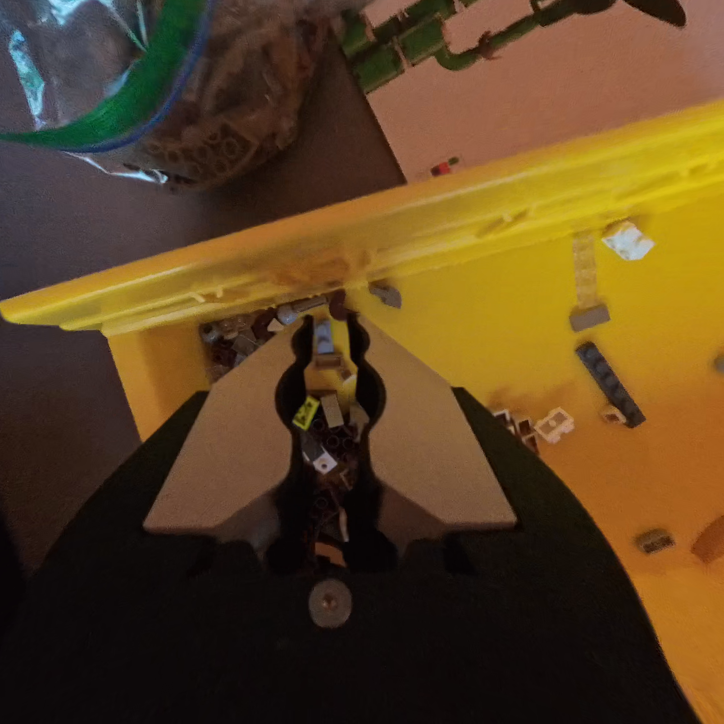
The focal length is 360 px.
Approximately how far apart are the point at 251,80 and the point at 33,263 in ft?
0.49

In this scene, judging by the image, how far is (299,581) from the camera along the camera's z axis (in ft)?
0.17

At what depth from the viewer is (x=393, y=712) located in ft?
0.14

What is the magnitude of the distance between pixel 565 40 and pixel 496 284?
0.11 meters

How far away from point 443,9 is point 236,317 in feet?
0.55

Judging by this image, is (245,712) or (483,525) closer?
(245,712)

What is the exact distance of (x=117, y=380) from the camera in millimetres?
188

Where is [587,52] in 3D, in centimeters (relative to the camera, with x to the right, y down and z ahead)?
(9.8, -13.6, 16.2)

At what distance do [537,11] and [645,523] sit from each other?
0.819ft

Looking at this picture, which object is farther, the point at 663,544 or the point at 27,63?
the point at 663,544

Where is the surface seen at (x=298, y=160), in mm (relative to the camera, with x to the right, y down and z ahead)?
(-32, -97, 169)

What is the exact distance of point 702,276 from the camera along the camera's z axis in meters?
0.18

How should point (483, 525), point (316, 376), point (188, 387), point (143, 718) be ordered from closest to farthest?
point (143, 718)
point (483, 525)
point (188, 387)
point (316, 376)

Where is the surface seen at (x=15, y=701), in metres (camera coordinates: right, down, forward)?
(-0.043, 0.042, 0.043)

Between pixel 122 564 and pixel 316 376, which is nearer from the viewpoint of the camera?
pixel 122 564

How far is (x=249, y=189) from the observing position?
6.73 inches

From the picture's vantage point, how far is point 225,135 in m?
0.14

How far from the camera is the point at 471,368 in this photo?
0.616 feet

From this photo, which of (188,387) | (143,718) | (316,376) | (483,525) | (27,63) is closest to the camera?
(143,718)

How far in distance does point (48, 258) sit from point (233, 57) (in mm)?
138

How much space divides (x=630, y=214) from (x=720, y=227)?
0.04 m

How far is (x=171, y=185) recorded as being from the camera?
0.460ft

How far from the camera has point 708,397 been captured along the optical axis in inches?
7.52
